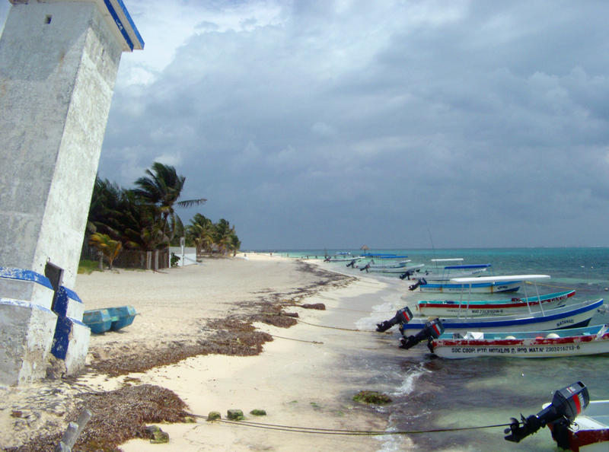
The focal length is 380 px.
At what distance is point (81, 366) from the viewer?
641 centimetres

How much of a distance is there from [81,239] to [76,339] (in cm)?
168

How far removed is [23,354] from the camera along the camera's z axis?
16.8ft

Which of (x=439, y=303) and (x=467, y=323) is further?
(x=439, y=303)

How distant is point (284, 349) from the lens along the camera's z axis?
11.5m

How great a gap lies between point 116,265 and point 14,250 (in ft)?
97.4

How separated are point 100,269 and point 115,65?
2372 cm

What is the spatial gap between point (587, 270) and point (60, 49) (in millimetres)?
70759

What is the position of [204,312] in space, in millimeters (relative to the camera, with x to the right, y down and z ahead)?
(-3893, 3360, 14867)

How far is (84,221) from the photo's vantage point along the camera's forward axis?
6766 mm

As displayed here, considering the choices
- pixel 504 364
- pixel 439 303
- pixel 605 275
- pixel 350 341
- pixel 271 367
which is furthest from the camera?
pixel 605 275

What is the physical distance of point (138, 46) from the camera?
787 centimetres

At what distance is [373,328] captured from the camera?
642 inches

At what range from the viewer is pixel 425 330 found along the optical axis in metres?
12.1

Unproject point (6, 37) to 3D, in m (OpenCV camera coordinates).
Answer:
(-4.99, -3.16, 6.41)

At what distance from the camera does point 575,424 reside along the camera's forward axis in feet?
19.6

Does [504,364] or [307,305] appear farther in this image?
[307,305]

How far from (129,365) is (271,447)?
3671 mm

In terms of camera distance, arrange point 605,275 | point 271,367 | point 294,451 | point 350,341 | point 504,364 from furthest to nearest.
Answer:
point 605,275 > point 350,341 > point 504,364 > point 271,367 > point 294,451

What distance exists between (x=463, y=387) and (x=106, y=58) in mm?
10559

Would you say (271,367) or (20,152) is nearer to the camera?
(20,152)

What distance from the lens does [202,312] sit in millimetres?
14812

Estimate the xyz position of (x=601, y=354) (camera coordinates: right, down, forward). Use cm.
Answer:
(910, 394, 1173)
